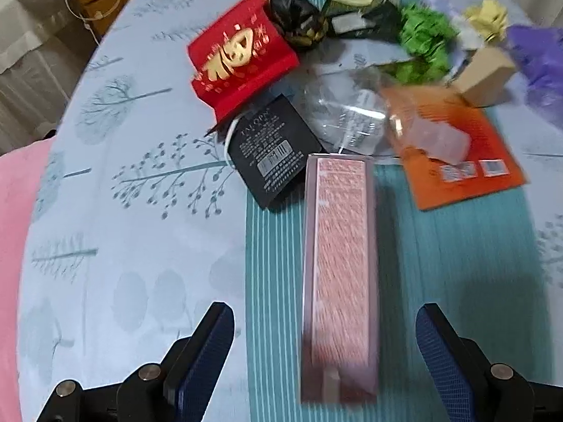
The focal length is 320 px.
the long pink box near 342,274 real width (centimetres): 3.8
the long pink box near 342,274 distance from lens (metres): 0.156
